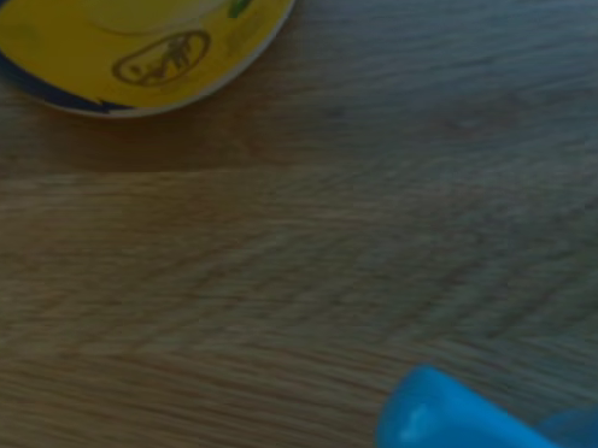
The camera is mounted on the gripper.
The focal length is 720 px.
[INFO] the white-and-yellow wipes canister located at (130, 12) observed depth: 137 millimeters.
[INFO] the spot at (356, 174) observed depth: 201 millimeters.
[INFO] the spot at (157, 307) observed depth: 196 millimeters.
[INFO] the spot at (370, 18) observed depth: 208 millimeters.
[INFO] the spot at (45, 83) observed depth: 168 millimeters.
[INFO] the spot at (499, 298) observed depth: 195 millimeters.
